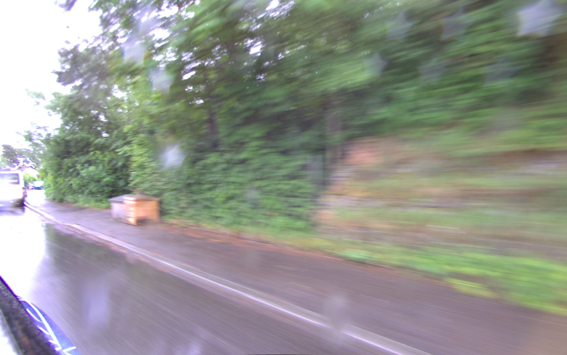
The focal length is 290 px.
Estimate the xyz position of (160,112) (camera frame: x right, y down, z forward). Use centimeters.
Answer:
(-412, -216, 1023)

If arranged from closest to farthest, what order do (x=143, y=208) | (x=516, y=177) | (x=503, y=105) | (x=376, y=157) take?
(x=516, y=177) → (x=503, y=105) → (x=376, y=157) → (x=143, y=208)

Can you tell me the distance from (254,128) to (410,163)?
334 centimetres

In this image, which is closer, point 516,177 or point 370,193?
point 516,177

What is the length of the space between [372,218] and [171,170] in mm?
7000

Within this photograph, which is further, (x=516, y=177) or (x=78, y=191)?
(x=78, y=191)

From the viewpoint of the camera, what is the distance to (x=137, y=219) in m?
8.84

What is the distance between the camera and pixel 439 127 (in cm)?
483

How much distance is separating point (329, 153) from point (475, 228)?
10.1 feet

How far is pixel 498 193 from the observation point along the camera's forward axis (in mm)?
3869

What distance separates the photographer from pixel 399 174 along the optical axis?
4.80 m

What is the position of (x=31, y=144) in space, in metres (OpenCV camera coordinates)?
(-13.15, -1.67, 15.65)

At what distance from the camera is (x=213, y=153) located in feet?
26.4

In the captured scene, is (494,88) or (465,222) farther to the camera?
(494,88)

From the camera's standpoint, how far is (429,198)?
440 cm

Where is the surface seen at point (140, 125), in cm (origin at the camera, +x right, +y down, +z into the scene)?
(-673, -239, 1427)

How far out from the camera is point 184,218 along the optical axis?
29.1ft

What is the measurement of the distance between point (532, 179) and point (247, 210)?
5.18 meters

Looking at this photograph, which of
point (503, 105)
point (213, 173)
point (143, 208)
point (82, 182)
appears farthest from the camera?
point (82, 182)

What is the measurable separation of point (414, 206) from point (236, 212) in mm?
4449

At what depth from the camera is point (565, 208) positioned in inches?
132

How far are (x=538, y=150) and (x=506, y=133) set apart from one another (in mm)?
499

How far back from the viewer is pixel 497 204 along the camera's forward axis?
3840 mm
